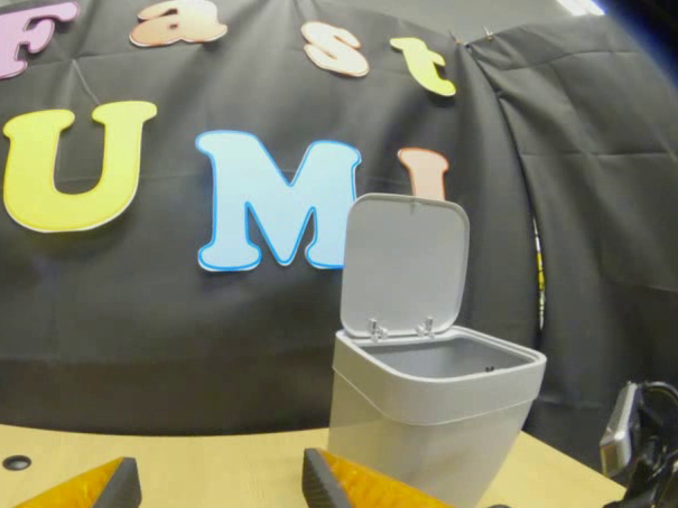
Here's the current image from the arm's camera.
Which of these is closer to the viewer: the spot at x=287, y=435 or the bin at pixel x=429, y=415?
the bin at pixel x=429, y=415
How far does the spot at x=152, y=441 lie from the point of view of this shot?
about 53 centimeters
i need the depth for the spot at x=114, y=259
about 61 centimeters
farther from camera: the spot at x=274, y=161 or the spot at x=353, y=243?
the spot at x=274, y=161
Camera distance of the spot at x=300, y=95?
about 86 centimeters
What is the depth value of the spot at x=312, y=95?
about 87 centimeters
